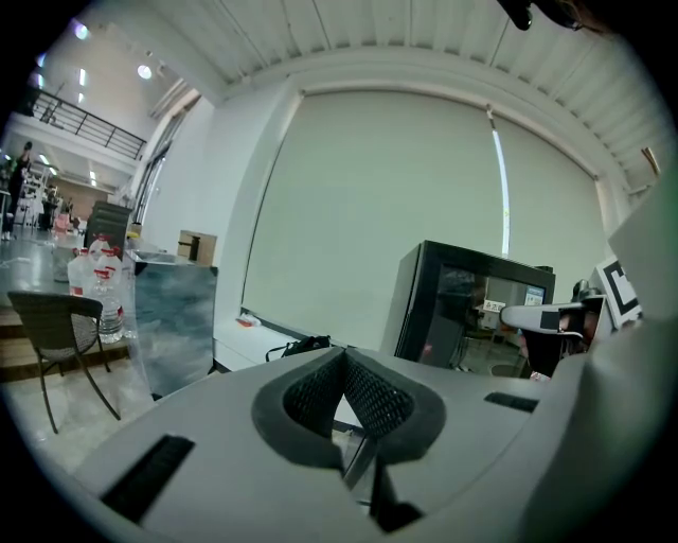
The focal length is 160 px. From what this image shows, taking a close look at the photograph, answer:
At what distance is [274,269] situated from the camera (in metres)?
1.074

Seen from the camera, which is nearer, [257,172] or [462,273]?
[462,273]

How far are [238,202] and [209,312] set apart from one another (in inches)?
30.37

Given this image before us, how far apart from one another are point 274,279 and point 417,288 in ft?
3.222

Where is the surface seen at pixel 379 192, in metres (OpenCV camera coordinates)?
(0.243, -0.472, 0.927)

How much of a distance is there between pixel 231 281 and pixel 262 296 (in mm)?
251

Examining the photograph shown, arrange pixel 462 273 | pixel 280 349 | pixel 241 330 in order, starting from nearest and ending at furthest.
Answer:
1. pixel 462 273
2. pixel 280 349
3. pixel 241 330

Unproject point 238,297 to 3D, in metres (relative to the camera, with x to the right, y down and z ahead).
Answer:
(-0.794, 0.229, 1.115)

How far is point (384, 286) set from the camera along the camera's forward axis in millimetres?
902

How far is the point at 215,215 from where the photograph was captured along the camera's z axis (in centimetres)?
94.9

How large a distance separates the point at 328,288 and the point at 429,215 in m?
0.755

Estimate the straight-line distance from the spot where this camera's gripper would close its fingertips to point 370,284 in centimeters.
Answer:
82.9

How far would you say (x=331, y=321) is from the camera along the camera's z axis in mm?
966

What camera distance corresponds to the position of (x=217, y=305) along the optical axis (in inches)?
36.50

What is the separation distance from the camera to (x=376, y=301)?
2.984ft

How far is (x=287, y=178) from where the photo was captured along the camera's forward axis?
108.4 cm

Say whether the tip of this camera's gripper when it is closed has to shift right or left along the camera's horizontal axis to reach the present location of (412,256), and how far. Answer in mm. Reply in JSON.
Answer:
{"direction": "right", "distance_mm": 186}

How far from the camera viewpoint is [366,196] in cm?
94.6

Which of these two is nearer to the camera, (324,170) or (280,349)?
(280,349)

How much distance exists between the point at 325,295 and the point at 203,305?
79.6 centimetres

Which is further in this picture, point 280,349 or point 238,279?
point 238,279

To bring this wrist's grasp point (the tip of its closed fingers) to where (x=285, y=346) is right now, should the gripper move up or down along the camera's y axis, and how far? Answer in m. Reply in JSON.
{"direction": "down", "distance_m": 0.426}

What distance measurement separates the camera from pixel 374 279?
917 mm

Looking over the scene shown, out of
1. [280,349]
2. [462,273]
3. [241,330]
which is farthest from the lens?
[241,330]

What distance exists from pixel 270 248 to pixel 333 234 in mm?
472

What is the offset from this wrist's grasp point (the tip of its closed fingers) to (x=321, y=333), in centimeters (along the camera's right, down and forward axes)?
(-13.1, 36.6, 86.8)

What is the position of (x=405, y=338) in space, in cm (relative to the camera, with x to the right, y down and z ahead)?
(13.7, 15.1, 31.1)
